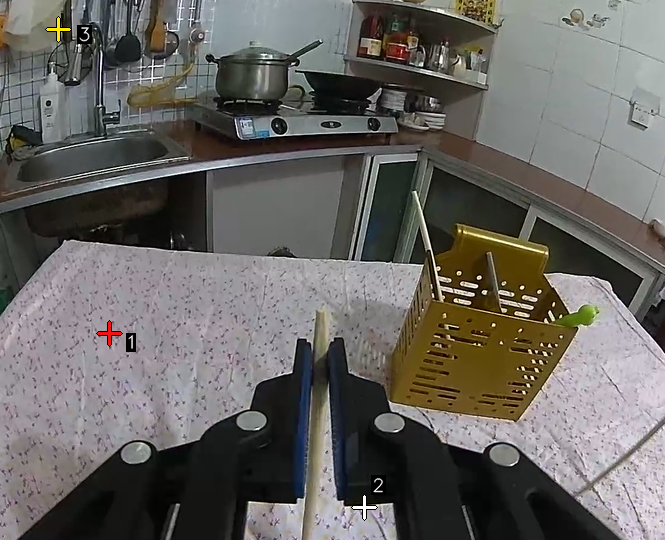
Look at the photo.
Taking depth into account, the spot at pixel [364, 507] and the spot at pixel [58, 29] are 137.1 centimeters apart.
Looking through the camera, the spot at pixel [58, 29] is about 72.5 centimeters away.
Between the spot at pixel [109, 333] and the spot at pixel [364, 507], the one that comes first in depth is the spot at pixel [364, 507].
